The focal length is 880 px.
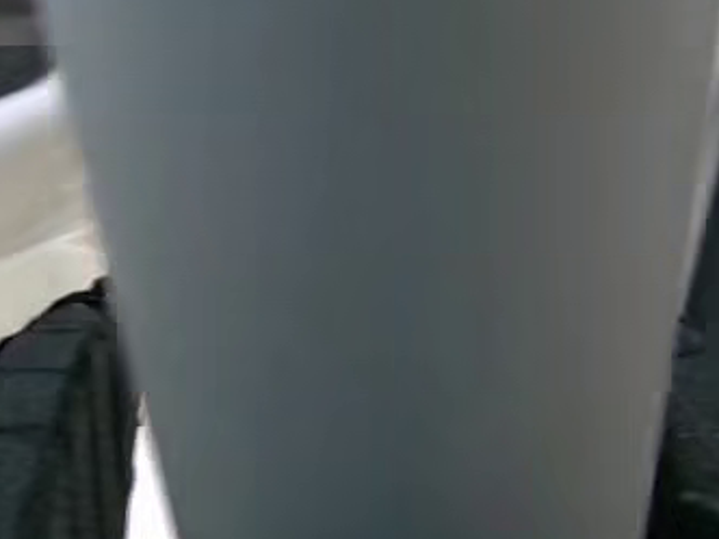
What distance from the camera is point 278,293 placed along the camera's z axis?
2.13 inches

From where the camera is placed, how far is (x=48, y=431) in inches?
2.70

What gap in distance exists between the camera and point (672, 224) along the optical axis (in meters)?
0.059

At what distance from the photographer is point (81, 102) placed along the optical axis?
5.5 centimetres

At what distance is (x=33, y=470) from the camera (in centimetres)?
6.5

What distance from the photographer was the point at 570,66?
0.052 meters

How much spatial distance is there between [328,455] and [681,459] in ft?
0.091

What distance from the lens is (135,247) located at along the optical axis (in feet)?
0.189

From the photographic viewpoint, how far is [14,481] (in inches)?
2.53

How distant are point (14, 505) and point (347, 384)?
0.027 metres

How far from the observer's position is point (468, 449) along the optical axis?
2.25 inches

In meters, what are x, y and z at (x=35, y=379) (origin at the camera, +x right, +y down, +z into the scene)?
(-0.028, 0.010, 0.074)

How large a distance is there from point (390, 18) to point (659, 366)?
0.099 ft

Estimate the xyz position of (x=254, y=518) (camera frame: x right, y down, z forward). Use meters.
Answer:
(-0.007, 0.017, 0.062)

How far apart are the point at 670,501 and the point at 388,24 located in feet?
0.133

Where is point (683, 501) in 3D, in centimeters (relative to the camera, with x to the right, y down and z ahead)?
(2.3, 1.6, 6.6)
